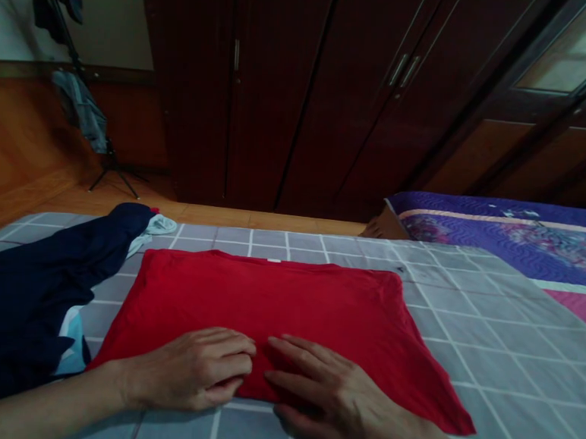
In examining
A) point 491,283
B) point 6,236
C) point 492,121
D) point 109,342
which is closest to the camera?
point 109,342

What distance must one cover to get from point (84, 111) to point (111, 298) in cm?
154.3

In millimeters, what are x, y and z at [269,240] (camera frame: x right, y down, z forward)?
(-49, 57, 473)

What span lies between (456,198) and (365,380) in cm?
122.0

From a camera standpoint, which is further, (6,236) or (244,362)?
(6,236)

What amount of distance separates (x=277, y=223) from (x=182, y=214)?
708mm

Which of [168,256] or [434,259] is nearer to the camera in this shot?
[168,256]

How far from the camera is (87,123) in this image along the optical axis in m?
1.206

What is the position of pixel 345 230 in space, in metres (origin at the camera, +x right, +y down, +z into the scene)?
(0.353, 0.106, 1.757)

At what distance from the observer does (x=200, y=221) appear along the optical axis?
164.0cm

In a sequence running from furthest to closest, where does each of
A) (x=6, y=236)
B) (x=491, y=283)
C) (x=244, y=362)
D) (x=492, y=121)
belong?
1. (x=492, y=121)
2. (x=491, y=283)
3. (x=6, y=236)
4. (x=244, y=362)

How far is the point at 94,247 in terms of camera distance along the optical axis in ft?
1.016

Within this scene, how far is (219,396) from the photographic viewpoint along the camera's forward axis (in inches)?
7.64

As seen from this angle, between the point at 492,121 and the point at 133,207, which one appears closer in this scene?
the point at 133,207

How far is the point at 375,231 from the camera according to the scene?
1.251 meters

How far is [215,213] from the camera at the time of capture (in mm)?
1671

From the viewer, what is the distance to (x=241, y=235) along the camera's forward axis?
1.557 feet

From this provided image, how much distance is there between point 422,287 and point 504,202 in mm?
1077

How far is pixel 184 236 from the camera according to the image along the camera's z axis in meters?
0.439

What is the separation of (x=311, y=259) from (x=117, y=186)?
2.008m

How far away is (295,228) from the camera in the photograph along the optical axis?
168.5cm

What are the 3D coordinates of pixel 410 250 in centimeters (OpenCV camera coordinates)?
(23.3, 8.7, 53.4)

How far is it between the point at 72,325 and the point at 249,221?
4.652ft
